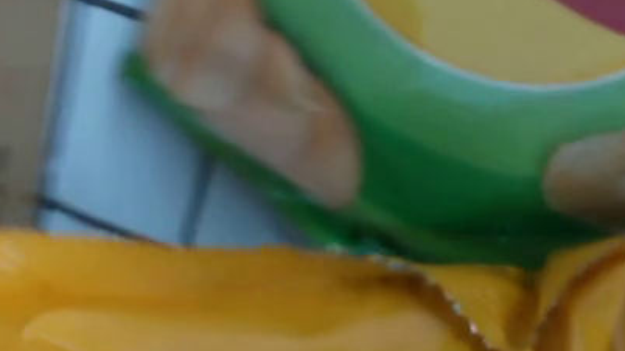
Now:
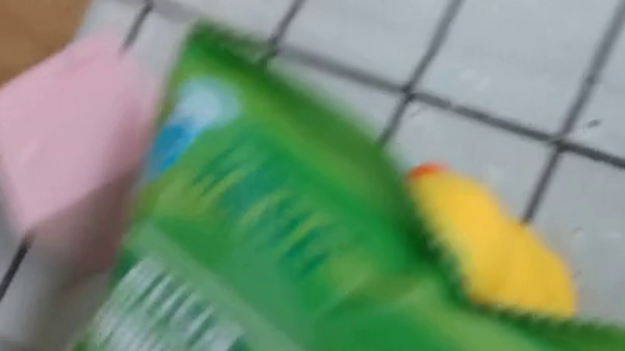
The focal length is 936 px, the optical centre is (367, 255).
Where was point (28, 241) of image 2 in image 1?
out of view
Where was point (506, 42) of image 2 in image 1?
out of view
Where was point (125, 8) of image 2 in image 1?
out of view
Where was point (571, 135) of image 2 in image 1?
out of view
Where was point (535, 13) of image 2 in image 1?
out of view
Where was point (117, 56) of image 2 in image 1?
out of view
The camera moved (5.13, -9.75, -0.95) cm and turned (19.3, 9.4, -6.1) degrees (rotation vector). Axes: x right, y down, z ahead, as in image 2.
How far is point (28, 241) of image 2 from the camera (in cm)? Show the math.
Same point in image 1: out of view, so can't triangulate
Estimated depth ≈ 24.8 cm
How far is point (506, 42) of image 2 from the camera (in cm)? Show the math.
Same point in image 1: out of view, so can't triangulate
Estimated depth ≈ 23.2 cm
